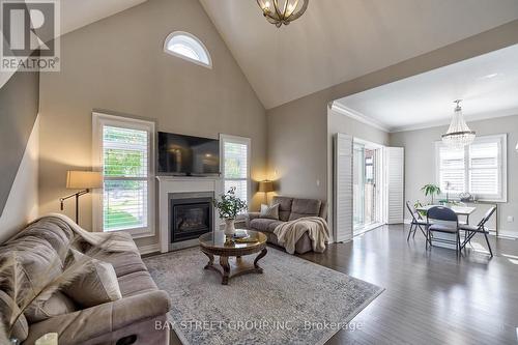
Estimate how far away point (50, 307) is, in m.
1.289
